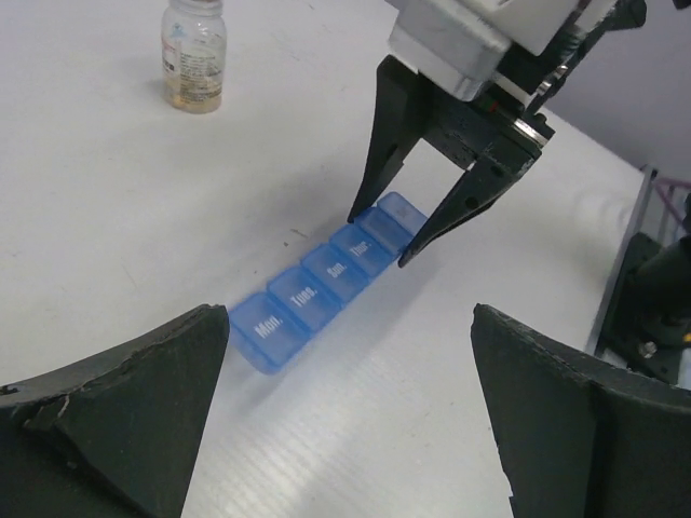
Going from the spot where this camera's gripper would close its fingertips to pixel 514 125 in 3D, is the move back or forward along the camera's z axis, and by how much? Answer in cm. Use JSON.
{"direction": "forward", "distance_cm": 4.8}

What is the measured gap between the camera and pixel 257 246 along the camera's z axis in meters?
0.31

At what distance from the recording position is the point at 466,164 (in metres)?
0.28

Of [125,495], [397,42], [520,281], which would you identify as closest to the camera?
[125,495]

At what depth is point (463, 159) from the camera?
27.3 centimetres

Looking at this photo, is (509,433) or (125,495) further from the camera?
(509,433)

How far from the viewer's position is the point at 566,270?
404 mm

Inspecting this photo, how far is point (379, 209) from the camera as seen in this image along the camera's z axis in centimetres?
30.1

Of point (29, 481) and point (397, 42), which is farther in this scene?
point (397, 42)

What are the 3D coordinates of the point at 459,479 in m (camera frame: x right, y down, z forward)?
(0.068, 0.129, 0.251)

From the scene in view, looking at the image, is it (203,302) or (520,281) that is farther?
(520,281)

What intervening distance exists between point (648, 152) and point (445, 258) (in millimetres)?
474

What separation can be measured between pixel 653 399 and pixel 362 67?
524mm

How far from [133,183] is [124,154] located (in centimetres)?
3.2

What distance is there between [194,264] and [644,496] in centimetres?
26.6

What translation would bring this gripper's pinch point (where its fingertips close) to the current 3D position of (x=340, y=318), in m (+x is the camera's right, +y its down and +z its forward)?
(-0.004, 0.020, 0.144)

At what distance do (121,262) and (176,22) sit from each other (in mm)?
192

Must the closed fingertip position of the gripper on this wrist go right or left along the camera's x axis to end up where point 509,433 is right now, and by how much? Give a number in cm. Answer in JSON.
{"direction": "right", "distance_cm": 4.3}

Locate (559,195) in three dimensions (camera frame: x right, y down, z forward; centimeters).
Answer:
(24.5, -7.7, 48.3)

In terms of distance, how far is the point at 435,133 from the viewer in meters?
0.27

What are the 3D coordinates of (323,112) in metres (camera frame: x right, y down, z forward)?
(-0.023, -0.155, 0.435)

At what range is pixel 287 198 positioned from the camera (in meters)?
0.35

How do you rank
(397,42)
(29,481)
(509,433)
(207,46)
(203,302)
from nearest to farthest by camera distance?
(29,481)
(509,433)
(397,42)
(203,302)
(207,46)

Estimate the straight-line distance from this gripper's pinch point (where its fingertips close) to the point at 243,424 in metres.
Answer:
0.12

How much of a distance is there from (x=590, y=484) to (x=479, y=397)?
0.744 feet

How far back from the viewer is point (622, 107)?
0.61m

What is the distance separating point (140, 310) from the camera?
0.831 ft
